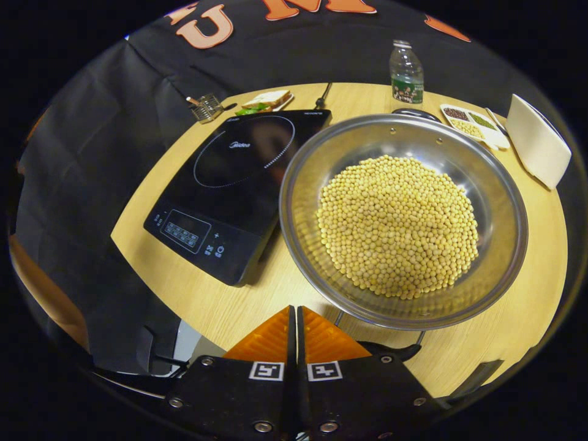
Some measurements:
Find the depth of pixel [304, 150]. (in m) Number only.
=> 0.215
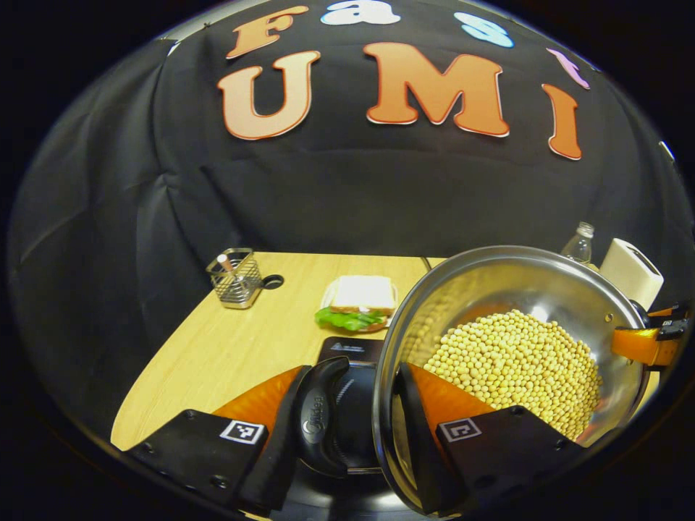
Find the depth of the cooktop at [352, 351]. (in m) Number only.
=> 0.277
